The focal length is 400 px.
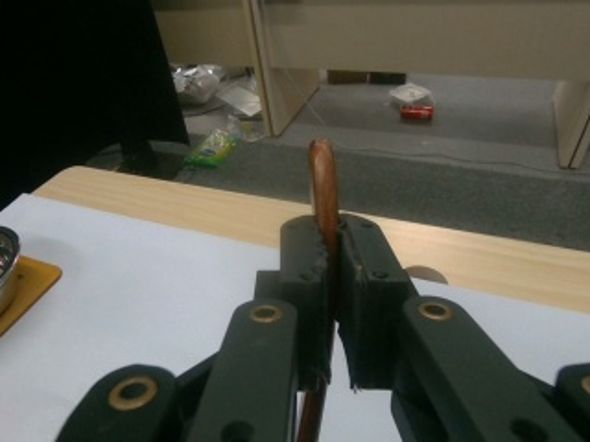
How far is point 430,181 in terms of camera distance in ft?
5.05

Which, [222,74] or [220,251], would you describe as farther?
[222,74]

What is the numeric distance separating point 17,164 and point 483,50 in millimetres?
1607

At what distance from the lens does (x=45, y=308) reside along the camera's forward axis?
0.38 m

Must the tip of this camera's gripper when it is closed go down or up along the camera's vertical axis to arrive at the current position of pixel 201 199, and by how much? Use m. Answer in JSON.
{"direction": "up", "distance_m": 0.034}

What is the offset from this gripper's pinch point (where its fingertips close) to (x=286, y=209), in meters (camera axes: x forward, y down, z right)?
(0.368, -0.021, -0.017)

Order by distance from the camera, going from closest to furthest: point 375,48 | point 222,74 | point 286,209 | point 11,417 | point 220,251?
point 11,417 → point 220,251 → point 286,209 → point 375,48 → point 222,74

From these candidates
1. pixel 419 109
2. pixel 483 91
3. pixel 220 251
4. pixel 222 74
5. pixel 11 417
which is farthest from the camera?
pixel 222 74

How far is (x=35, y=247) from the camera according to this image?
451mm

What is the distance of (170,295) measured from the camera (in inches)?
14.76

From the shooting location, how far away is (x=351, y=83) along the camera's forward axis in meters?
2.28

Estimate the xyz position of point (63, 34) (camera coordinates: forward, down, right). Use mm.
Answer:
(1338, -635, -785)

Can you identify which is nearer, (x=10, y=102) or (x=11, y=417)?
(x=11, y=417)

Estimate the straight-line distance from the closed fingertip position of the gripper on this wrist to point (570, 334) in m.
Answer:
0.28

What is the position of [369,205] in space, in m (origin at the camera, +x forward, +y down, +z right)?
(1.471, -0.057, 0.273)

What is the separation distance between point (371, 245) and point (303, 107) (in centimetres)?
212.3

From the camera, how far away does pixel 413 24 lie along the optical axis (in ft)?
4.53

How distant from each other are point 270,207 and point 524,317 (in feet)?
0.95

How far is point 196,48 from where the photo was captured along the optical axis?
1764 mm

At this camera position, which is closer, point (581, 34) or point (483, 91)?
point (581, 34)

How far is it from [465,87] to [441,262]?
79.44 inches

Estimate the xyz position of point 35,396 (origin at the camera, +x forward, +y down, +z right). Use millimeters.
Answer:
(312, 140, -206)

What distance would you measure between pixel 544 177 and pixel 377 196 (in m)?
0.62

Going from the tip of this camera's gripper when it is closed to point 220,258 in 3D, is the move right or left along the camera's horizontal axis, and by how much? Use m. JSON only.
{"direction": "left", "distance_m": 0.082}

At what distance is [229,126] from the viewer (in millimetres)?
2009

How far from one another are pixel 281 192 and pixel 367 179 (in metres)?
0.35

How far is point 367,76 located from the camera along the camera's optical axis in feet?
7.41
